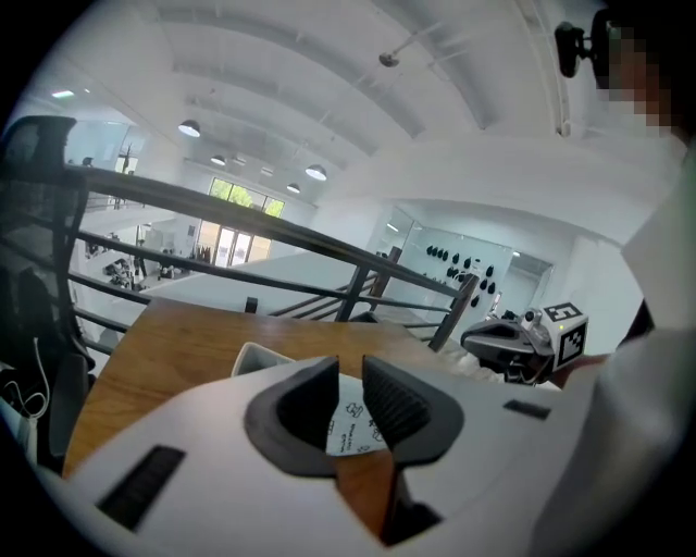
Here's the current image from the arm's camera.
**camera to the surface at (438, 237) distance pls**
Approximately 4.05 m

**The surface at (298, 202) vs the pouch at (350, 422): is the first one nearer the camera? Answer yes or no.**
No

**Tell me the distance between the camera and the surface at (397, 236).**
Approximately 4.39 m

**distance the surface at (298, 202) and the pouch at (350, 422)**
Approximately 6.95 m

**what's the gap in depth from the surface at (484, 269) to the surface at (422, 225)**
Approximately 1.43 m

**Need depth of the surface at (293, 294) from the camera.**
Approximately 2.26 m

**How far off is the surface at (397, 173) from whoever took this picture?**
Approximately 3.04 m

